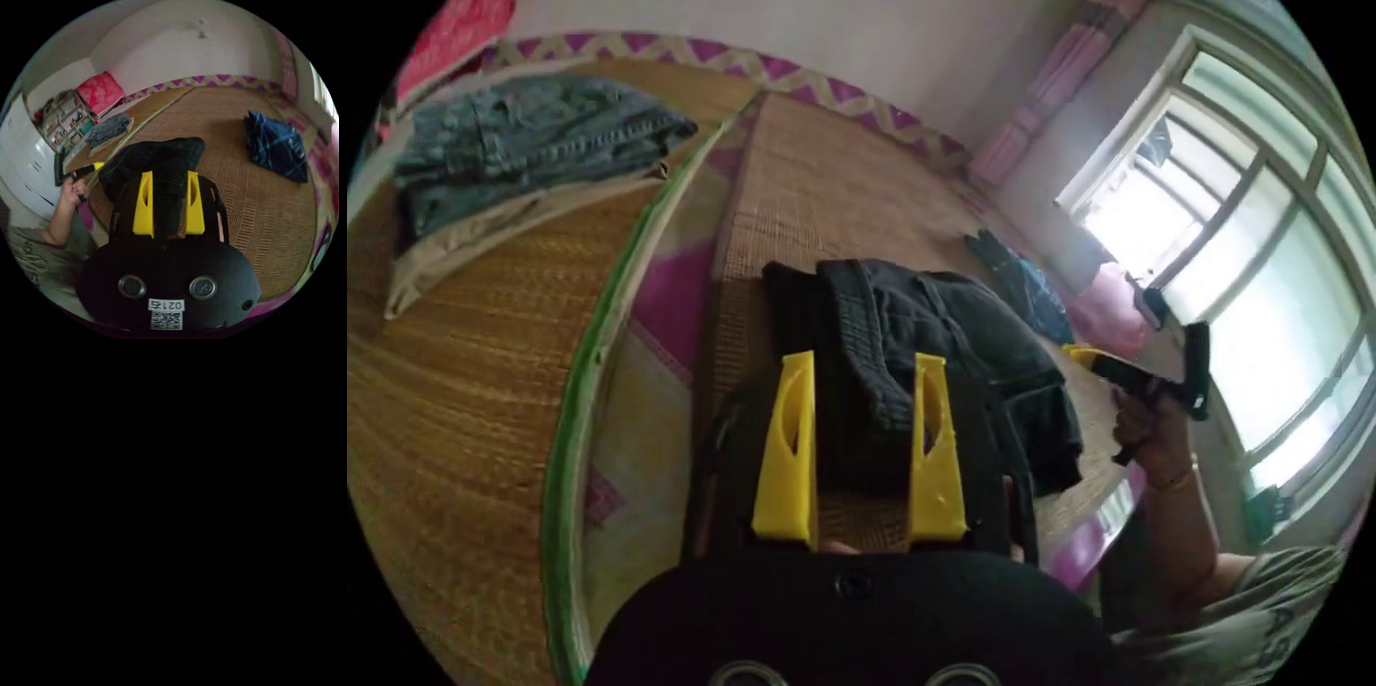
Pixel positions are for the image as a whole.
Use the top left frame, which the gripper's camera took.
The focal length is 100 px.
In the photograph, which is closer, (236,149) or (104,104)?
(236,149)

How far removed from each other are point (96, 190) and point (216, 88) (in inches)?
74.97

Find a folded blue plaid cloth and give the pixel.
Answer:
(273, 146)

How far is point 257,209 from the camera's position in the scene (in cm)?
21.8

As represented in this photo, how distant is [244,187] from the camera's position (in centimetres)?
27.6

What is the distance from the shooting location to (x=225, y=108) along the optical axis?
65.3 centimetres

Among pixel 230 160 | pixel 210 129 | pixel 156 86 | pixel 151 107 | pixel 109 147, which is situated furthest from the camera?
pixel 156 86

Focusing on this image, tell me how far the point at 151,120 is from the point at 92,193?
29.33 inches

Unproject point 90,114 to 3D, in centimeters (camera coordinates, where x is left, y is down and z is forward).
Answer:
(221.1, -156.0, 195.8)

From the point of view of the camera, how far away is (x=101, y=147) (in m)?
0.73

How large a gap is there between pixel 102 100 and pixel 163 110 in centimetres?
236.1

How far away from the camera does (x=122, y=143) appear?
0.68 m

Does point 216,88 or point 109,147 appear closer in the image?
point 109,147

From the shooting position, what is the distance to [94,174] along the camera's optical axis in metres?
0.56

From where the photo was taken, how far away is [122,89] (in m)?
2.08

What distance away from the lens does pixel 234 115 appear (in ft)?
1.82

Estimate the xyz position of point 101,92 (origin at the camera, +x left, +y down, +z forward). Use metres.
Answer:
(1.823, -2.103, 1.767)

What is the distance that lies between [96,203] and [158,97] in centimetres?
178.0
